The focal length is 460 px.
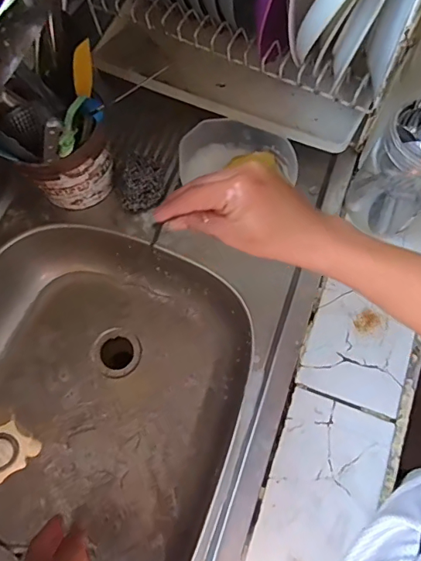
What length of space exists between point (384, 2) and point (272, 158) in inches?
8.50

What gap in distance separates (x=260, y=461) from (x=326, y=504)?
0.265 feet

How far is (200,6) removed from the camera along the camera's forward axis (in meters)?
0.563

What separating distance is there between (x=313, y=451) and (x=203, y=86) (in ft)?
1.671

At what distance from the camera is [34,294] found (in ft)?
2.224

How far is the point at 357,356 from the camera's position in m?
0.550

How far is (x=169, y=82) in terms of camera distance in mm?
661

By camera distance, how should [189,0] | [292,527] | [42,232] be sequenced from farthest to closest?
[42,232]
[189,0]
[292,527]

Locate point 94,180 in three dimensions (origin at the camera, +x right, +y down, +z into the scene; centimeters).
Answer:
(-14.6, -12.6, 57.3)

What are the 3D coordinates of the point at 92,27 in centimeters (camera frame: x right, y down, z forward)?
(-17.8, -38.2, 67.1)

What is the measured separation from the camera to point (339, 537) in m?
0.499

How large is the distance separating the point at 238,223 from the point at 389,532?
0.299 meters

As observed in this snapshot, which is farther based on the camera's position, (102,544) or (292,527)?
(102,544)

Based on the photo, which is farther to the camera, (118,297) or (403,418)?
(118,297)

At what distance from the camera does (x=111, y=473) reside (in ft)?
2.044

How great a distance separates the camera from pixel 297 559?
49.2 centimetres

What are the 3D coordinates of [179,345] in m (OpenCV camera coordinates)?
(-0.044, 0.092, 0.672)

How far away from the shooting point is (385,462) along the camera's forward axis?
519 mm

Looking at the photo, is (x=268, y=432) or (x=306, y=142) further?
(x=306, y=142)

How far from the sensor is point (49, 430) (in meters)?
0.637

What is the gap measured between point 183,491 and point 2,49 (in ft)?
1.752

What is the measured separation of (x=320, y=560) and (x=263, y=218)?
37.3cm

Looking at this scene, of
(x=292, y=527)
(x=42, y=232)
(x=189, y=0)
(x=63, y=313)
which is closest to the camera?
(x=292, y=527)
